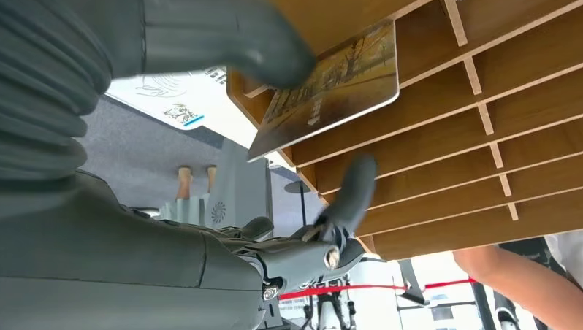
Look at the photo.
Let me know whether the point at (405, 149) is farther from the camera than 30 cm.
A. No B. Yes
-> A.
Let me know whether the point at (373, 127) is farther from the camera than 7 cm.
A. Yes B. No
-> A.
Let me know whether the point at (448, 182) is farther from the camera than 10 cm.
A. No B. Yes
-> B.
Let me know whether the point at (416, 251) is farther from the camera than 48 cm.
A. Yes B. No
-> B.
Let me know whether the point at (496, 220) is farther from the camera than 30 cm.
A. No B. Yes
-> A.
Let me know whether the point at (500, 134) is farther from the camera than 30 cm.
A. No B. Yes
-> A.
